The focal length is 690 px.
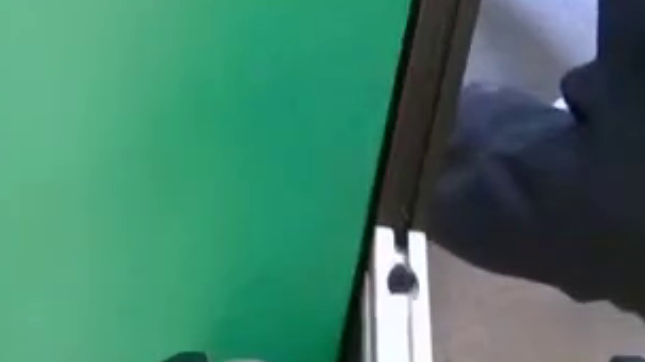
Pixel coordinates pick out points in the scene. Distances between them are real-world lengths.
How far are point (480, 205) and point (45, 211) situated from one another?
1.596 ft

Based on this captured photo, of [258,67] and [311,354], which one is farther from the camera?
[311,354]

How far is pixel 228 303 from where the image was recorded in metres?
0.24

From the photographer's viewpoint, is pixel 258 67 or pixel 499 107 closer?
pixel 258 67

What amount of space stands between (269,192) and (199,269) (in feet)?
0.12

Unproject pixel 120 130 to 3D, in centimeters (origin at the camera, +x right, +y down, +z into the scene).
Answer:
(-6.5, -1.6, 22.6)

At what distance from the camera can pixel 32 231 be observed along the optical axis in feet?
0.75

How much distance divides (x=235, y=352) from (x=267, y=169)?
0.227 ft

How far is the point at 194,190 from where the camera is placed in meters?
0.23

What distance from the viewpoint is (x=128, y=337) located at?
9.52 inches

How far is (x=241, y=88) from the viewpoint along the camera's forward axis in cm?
22.9

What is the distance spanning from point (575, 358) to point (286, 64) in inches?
44.60

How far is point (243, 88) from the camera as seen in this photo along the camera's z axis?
0.23 meters

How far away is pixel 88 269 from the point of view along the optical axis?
0.769ft

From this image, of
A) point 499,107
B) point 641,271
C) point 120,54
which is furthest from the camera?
point 499,107

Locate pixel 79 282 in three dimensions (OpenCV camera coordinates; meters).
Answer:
(-0.084, 0.035, 0.235)

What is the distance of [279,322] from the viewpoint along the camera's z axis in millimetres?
248

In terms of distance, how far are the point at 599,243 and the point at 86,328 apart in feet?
1.54

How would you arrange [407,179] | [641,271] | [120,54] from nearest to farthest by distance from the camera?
[120,54] → [407,179] → [641,271]

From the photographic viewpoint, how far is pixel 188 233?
237 mm

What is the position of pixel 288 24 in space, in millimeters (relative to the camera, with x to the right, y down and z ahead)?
(-11, -49, 227)

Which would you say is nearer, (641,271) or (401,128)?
(401,128)
